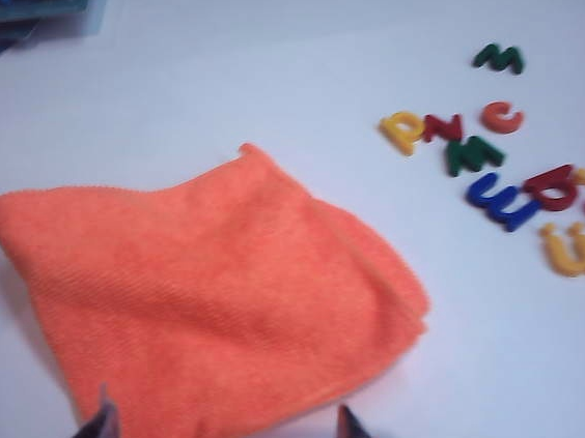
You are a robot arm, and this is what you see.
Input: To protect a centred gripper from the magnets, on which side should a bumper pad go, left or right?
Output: right
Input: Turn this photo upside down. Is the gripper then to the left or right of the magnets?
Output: right
